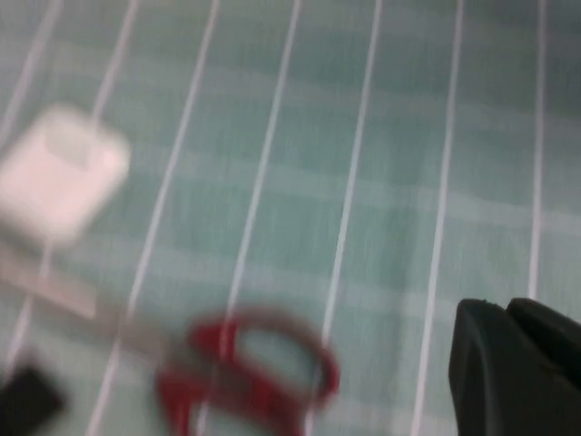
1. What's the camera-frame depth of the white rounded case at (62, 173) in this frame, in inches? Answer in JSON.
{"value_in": 9.4}
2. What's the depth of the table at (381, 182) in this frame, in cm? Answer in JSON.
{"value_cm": 25.3}
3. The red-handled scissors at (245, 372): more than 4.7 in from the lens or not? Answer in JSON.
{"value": true}
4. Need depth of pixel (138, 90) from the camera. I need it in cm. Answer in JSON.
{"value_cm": 27.8}
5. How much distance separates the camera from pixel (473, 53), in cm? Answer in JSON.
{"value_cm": 27.5}
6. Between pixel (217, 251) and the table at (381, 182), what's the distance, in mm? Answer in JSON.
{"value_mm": 81}
